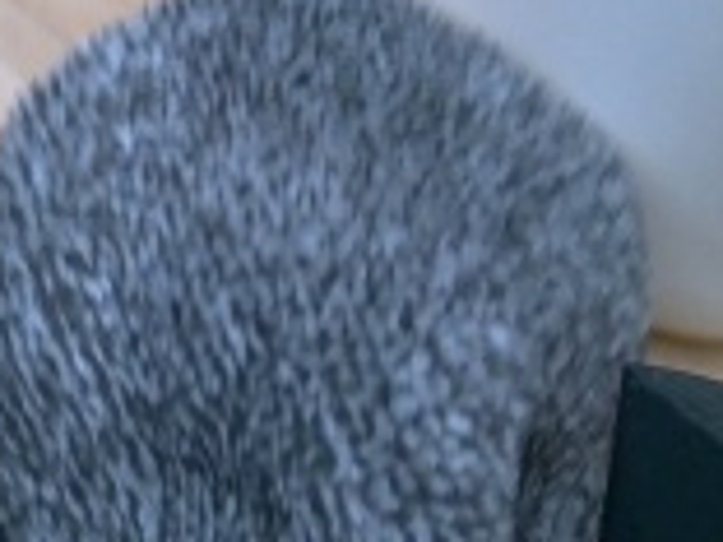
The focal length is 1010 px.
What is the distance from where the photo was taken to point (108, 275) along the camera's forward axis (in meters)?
0.102

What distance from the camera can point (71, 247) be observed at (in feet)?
0.344

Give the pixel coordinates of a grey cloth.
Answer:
[257, 377]

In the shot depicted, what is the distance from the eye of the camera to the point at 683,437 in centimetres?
9.0

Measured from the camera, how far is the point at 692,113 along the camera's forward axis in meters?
0.147

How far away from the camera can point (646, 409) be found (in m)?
0.096
